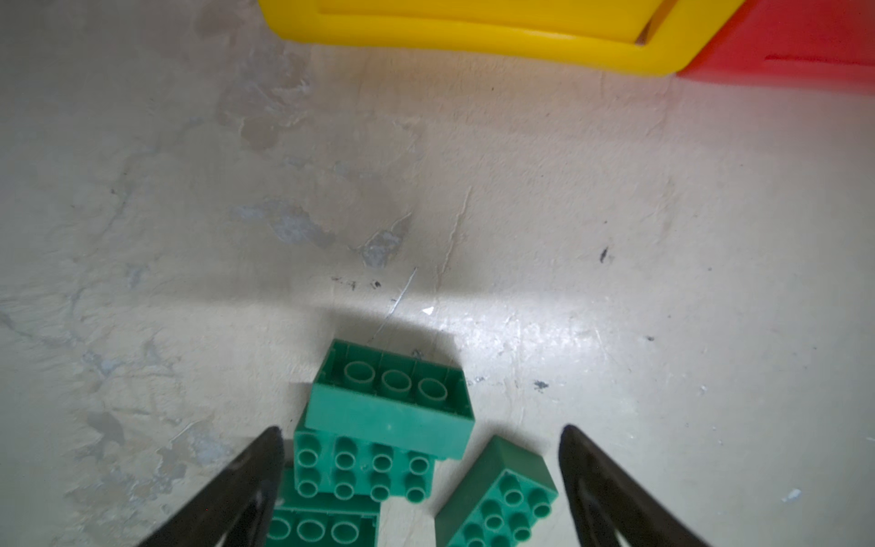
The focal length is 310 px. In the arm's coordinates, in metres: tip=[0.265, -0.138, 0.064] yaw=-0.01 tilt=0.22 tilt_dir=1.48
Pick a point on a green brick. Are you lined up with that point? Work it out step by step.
Green brick: pixel (384, 397)
Where the gripper would land: (416, 348)
Gap right in the picture ≈ -0.013 m
Gap up in the picture ≈ -0.004 m
Picture right, in the arm's axes = (cos(yaw), sin(yaw)) = (cos(-0.01), sin(-0.01)) = (1.000, -0.010)
Picture up, in the arm's axes = (-sin(yaw), cos(yaw)) = (0.010, 1.000)
Move = gap right × picture right + gap up × picture up = -0.013 × (1.000, -0.010) + (-0.004) × (0.010, 1.000) = (-0.013, -0.004) m
Goal = tip + move = (0.265, -0.138) + (-0.013, -0.004) = (0.252, -0.142) m
Distance to move = √((-0.013)² + (-0.004)²) = 0.014 m
Lined up (within 0.02 m)? 0.014 < 0.02, so yes
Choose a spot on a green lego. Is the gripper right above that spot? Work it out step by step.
Green lego: pixel (320, 521)
Where the gripper would land: (416, 348)
Gap right in the picture ≈ -0.045 m
Gap up in the picture ≈ -0.073 m
Picture right, in the arm's axes = (cos(yaw), sin(yaw)) = (cos(-0.01), sin(-0.01)) = (1.000, -0.010)
Picture up, in the arm's axes = (-sin(yaw), cos(yaw)) = (0.010, 1.000)
Move = gap right × picture right + gap up × picture up = -0.045 × (1.000, -0.010) + (-0.073) × (0.010, 1.000) = (-0.046, -0.073) m
Goal = tip + move = (0.265, -0.138) + (-0.046, -0.073) = (0.219, -0.211) m
Distance to move = √((-0.046)² + (-0.073)²) = 0.086 m
Lined up (within 0.02 m)? 0.086 ≥ 0.02, so no
